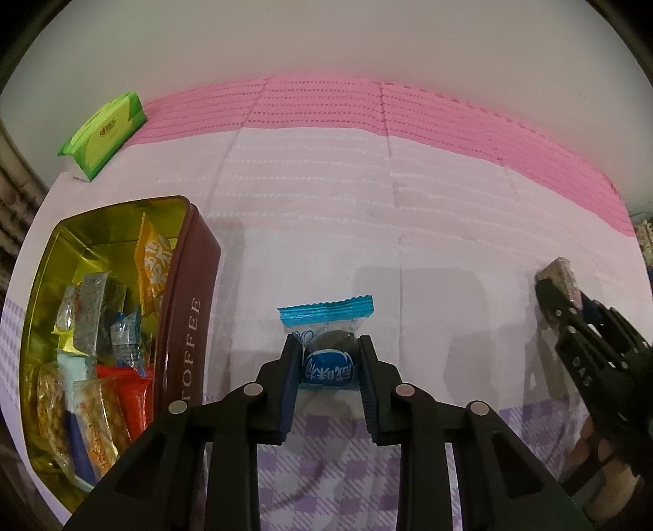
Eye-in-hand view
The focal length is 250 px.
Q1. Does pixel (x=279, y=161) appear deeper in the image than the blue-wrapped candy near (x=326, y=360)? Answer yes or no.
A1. Yes

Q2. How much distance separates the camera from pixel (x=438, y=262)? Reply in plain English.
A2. Pixel (x=438, y=262) sits about 0.168 metres away.

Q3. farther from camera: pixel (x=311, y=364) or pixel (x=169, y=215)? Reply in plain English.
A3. Pixel (x=169, y=215), I'd say.

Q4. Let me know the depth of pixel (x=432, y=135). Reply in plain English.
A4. That's 0.230 metres.

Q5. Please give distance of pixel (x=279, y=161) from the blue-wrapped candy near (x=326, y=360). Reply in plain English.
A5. Around 0.176 metres.

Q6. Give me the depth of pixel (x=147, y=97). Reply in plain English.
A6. The depth is 0.273 metres.

